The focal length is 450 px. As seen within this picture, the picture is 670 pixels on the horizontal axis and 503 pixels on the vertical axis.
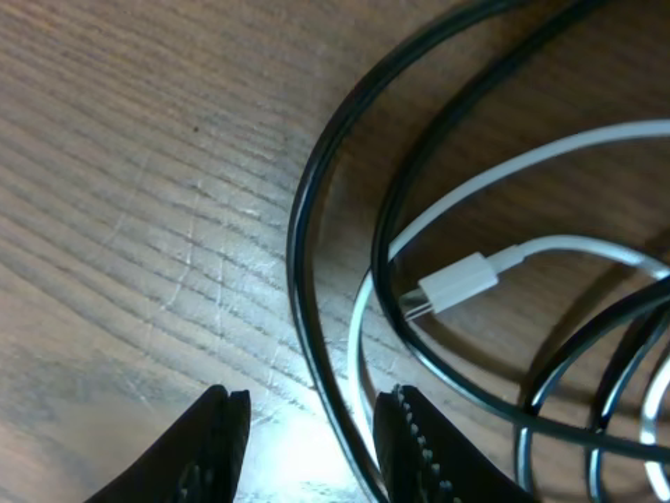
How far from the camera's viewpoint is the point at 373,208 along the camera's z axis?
0.380ft

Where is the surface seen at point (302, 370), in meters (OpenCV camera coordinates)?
(-0.010, 0.034, 0.129)

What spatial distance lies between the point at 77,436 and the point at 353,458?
0.090 meters

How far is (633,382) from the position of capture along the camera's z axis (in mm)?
120

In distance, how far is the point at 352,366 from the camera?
0.417ft

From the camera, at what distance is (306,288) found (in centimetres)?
12.2

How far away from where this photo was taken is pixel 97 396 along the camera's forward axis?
13.8cm

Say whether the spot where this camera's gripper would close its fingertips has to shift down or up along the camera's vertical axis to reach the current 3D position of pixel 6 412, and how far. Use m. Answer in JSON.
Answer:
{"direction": "down", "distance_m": 0.020}

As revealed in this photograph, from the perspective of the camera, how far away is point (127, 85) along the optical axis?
0.114 m

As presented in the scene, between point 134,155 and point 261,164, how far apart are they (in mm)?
35

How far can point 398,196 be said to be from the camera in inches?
4.49

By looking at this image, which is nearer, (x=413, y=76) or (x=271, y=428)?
(x=413, y=76)

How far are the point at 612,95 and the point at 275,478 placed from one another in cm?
13.7

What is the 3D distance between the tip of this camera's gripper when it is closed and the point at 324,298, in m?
0.035

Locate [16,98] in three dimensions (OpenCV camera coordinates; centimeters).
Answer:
(-8.6, -4.1, 11.7)

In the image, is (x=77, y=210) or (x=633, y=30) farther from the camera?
(x=77, y=210)

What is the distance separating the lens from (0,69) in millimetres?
116

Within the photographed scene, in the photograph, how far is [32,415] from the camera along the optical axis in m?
0.143

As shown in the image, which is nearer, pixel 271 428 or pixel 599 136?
pixel 599 136

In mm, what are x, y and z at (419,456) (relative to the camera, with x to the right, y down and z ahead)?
(13, 32, 71)

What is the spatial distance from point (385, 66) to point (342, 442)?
0.102 m

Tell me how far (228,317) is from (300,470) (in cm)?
5.3

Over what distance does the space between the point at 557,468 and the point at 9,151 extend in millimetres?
177

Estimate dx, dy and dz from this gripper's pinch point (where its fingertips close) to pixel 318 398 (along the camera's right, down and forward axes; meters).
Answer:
(0.001, 0.009, 0.036)

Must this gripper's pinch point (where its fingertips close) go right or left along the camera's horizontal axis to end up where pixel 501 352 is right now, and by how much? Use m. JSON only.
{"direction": "right", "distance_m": 0.049}
